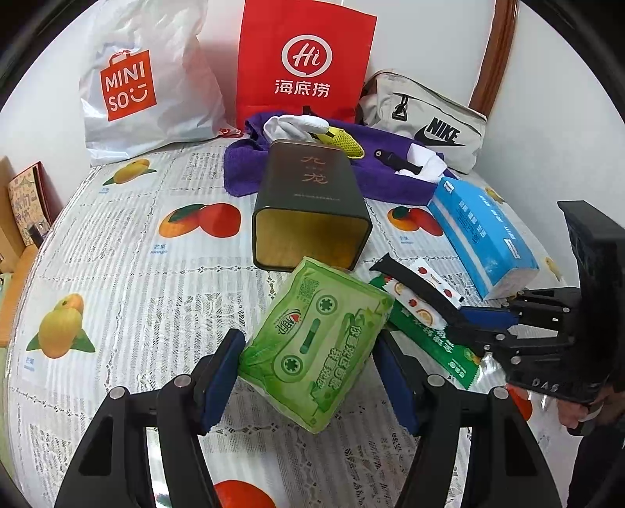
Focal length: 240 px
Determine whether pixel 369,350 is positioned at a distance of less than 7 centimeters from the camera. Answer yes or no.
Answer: No.
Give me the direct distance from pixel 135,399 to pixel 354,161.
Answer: 37.9 centimeters.
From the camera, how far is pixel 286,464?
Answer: 10.4 centimeters.
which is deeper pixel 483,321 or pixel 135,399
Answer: Pixel 483,321.
